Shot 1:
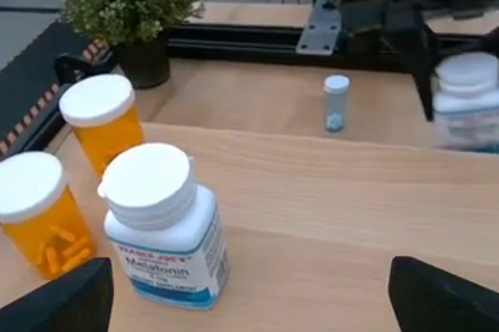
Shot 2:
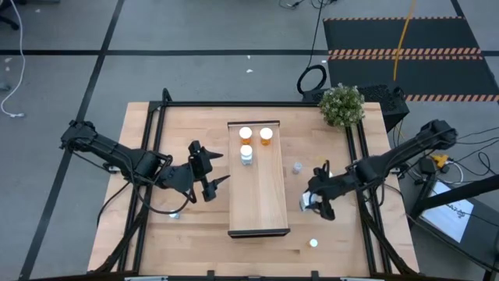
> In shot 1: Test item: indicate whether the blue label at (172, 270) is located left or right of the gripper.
left
